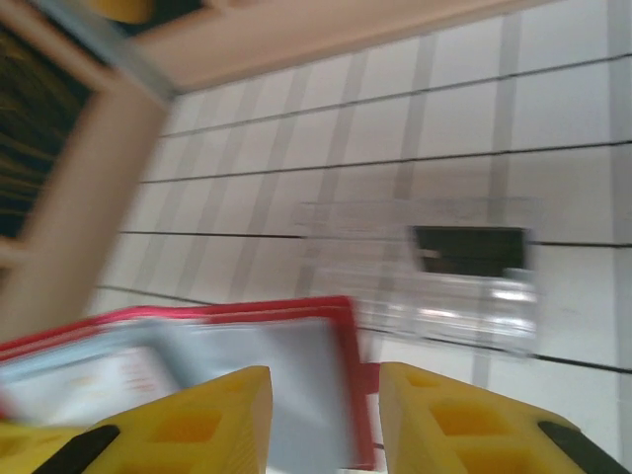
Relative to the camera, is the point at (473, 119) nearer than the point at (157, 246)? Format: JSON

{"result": true}

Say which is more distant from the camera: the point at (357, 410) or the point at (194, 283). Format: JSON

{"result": "point at (194, 283)"}

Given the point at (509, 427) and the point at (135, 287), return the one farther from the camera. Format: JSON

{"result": "point at (135, 287)"}

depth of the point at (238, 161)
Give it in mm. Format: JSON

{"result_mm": 604}

